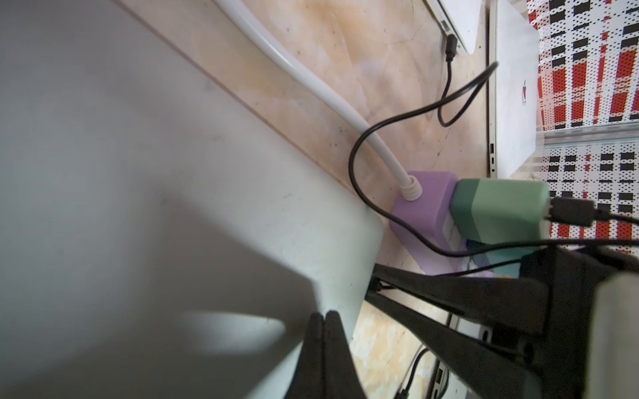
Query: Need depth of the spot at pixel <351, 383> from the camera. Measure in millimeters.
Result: 62 mm
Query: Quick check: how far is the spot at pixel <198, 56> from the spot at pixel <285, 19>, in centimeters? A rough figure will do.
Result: 4 cm
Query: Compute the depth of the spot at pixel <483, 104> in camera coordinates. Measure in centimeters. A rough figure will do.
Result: 28 cm
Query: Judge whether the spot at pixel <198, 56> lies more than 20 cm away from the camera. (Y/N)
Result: N
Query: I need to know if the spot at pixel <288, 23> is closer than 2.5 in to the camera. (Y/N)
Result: N
